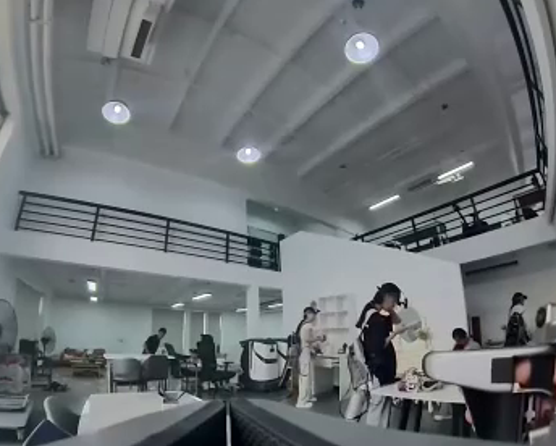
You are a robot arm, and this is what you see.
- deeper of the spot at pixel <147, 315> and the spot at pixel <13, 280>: The spot at pixel <147, 315>
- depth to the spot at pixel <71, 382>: 3.55m
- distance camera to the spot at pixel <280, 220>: 8.62m
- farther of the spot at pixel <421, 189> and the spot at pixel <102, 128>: The spot at pixel <421, 189>
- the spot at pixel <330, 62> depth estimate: 4.77m
